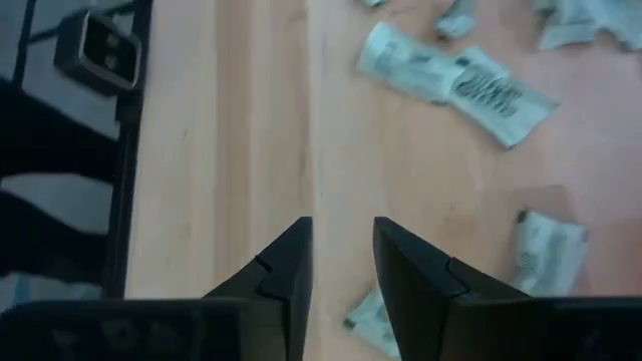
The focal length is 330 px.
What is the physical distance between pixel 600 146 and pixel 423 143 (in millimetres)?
85

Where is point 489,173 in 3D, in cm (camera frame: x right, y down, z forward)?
(9.1, -0.3, 17.5)

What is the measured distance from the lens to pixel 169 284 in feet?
0.708

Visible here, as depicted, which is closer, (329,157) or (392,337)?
(392,337)

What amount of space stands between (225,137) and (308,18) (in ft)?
0.338

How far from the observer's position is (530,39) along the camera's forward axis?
0.602 ft

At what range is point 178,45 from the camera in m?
0.263

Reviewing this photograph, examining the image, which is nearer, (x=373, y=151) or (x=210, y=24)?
(x=373, y=151)

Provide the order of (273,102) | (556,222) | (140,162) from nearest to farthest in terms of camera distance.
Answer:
(556,222) < (273,102) < (140,162)

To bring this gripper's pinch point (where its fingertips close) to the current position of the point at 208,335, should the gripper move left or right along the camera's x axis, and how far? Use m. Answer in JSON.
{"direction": "left", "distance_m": 0.023}

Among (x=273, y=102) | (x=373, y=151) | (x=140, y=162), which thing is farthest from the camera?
(x=140, y=162)

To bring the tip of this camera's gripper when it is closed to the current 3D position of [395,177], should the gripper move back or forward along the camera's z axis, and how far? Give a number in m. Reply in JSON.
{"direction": "forward", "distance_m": 0.079}

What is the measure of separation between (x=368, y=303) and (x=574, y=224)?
10.9cm

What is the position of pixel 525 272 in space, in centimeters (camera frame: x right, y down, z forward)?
(9.9, 4.5, 15.6)

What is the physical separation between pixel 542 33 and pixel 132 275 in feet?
0.977

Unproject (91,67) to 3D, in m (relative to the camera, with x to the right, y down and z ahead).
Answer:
(-0.155, -0.076, 0.221)

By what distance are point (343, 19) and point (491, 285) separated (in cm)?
20.5

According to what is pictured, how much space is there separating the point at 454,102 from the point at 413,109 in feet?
0.075

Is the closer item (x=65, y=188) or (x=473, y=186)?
(x=473, y=186)

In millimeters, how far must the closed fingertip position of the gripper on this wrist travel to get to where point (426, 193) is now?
88

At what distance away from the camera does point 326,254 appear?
0.190m

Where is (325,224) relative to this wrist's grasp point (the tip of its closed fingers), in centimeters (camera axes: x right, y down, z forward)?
(-0.7, 0.8, 8.5)

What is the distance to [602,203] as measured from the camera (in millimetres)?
157

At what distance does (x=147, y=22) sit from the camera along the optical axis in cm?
27.7

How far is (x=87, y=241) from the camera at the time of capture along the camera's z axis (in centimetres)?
24.1

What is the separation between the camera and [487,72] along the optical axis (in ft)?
0.603

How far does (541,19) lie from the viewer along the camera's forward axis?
0.184 meters
